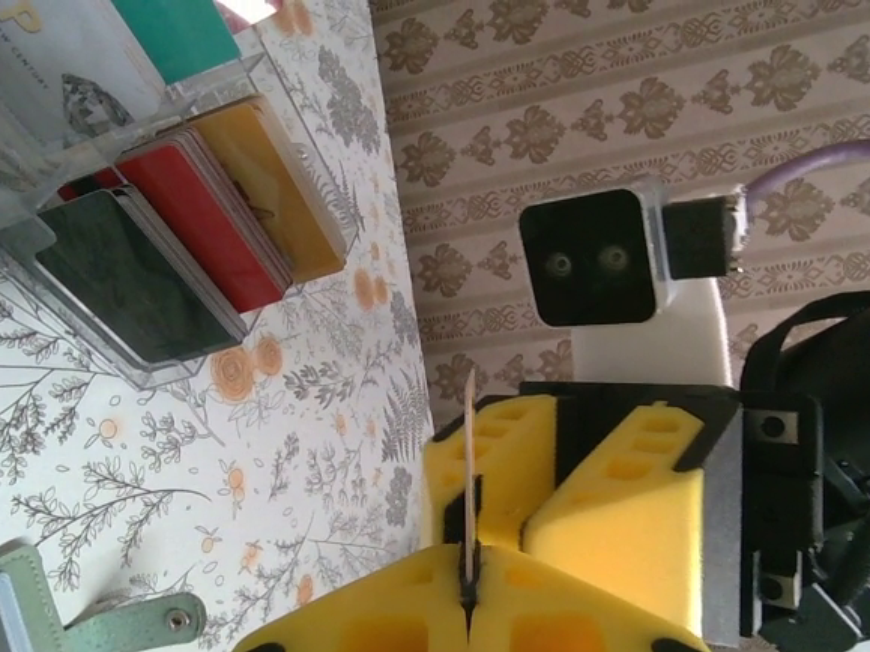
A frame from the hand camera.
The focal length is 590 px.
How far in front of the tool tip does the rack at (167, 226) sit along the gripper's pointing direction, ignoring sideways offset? 17.3 centimeters
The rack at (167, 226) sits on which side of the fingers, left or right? left
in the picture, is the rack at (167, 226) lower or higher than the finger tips higher
